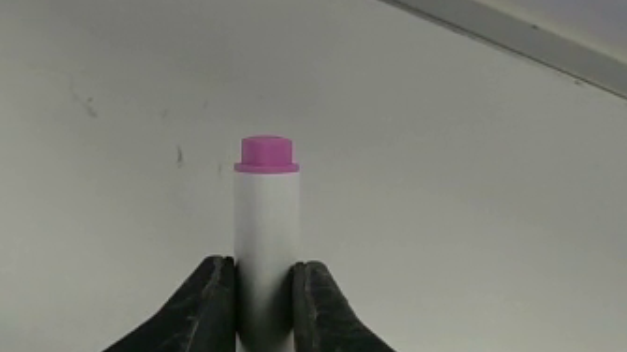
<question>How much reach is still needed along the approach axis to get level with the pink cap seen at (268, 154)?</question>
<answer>1.2 centimetres.</answer>
